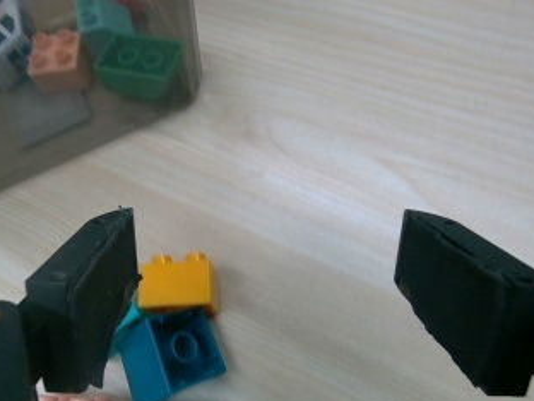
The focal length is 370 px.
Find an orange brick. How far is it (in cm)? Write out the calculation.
Position in the image: (59, 64)
Edge pixels: (30, 63), (88, 57)
Apparent size = sqrt((88 - 30)**2 + (63 - 57)**2) = 58 px
Physical size ~ 2.4 cm
Depth = focal length * physical size / apparent size = 370 * 2.4 / 58 = 15.3 cm
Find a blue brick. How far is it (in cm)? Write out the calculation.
Position in the image: (170, 350)
Edge pixels: (125, 370), (212, 336)
Apparent size = sqrt((212 - 125)**2 + (370 - 336)**2) = 93 px
Physical size ~ 4.0 cm
Depth = focal length * physical size / apparent size = 370 * 4.0 / 93 = 15.9 cm
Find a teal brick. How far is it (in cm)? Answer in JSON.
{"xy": [139, 60], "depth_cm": 18.7}
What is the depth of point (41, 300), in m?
0.064
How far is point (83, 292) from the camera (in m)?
0.067
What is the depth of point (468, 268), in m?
0.072
